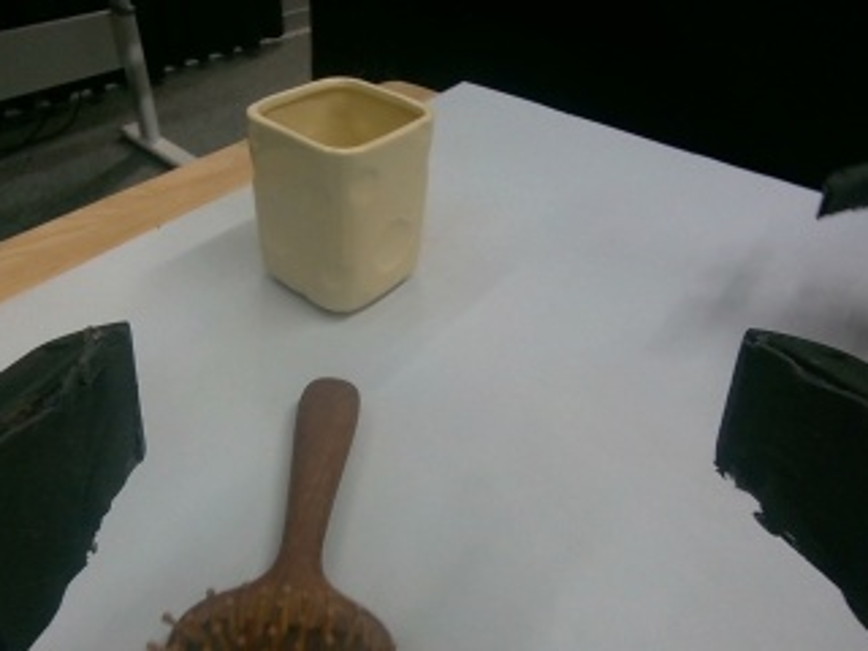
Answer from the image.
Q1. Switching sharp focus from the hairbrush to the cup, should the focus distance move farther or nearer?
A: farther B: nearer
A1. A

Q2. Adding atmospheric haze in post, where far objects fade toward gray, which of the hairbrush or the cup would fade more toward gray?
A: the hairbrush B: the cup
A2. B

